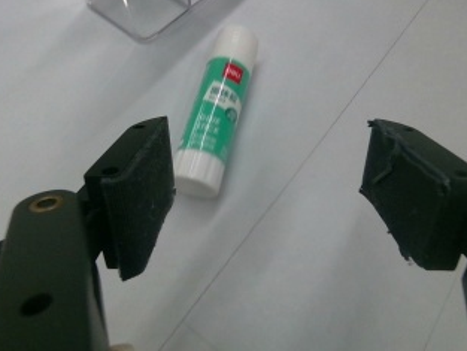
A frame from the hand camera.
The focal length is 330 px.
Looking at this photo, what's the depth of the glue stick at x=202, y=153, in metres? approx. 0.149 metres
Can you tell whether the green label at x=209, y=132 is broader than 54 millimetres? nope
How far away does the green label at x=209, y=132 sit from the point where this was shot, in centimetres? approx. 15.3 centimetres
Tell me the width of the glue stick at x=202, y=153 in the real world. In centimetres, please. approx. 2.3 centimetres
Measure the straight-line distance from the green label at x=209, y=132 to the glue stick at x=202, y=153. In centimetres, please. approx. 1.2 centimetres
